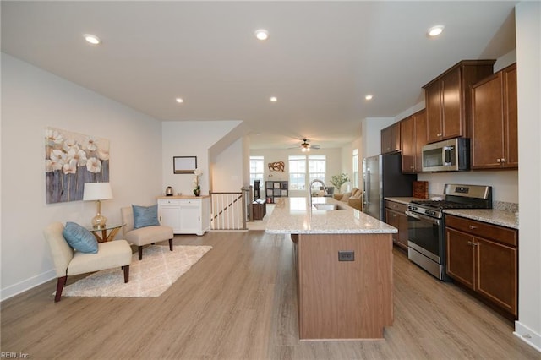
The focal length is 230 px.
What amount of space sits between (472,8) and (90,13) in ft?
10.2

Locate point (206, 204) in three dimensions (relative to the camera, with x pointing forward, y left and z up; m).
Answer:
(5.57, 1.52, -0.59)

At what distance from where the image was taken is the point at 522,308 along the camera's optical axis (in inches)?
72.4

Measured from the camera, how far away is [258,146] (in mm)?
10969

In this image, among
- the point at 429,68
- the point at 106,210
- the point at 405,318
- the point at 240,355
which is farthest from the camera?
the point at 106,210

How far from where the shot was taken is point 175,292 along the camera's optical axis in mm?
2645

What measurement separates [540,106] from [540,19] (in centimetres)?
66

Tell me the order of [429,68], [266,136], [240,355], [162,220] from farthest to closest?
[266,136] → [162,220] → [429,68] → [240,355]

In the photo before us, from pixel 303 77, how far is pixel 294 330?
291cm

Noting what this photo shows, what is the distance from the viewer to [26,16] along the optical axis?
1.95m

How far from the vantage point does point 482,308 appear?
2252 mm

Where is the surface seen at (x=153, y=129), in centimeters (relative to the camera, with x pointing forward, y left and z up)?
(532, 267, 115)

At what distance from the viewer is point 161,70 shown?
2945mm

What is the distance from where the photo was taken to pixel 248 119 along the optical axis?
5414 mm

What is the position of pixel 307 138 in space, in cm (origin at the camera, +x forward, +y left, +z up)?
(790, -124, 141)

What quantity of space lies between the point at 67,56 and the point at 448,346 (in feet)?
14.9

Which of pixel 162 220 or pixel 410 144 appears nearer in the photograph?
pixel 410 144

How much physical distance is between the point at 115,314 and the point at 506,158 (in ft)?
13.4

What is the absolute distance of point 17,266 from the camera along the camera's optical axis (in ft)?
8.67

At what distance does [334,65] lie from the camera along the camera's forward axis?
9.29ft

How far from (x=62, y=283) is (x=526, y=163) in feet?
14.6

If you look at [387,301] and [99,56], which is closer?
[387,301]

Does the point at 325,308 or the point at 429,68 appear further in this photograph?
the point at 429,68
